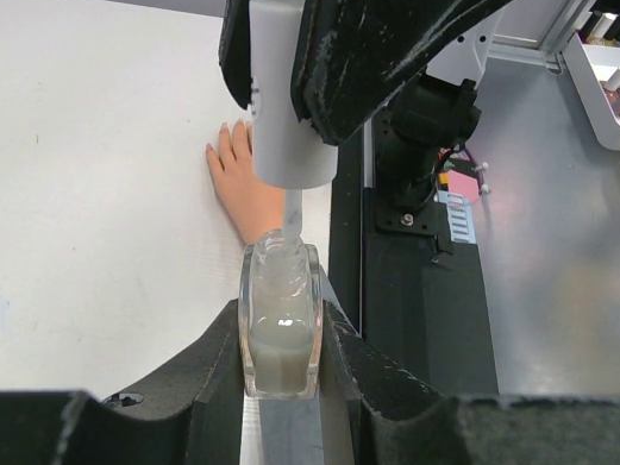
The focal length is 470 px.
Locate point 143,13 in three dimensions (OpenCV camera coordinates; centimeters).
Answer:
(-24.1, -31.6, 67.7)

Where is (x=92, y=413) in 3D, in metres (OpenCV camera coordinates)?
(-0.018, 0.015, 0.036)

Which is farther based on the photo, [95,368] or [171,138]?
[171,138]

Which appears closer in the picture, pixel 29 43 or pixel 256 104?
pixel 256 104

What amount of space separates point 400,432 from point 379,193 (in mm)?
507

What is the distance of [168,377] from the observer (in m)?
0.084

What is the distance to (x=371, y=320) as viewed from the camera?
460 mm

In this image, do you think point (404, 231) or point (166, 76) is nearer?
point (404, 231)

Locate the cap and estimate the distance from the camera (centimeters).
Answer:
[288, 107], 8.0 centimeters

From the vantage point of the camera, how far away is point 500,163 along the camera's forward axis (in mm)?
610

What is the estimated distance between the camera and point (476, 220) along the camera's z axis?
0.553 m

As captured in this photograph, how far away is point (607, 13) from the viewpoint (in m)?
0.708

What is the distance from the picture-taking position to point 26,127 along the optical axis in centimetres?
53.1

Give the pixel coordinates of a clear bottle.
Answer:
(281, 352)

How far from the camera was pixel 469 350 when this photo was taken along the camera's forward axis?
45.6 centimetres

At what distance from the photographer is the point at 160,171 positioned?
1.719ft

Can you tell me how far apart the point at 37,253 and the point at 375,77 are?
46.7 centimetres

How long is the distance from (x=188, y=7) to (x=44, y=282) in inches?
19.99

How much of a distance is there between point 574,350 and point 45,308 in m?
0.520
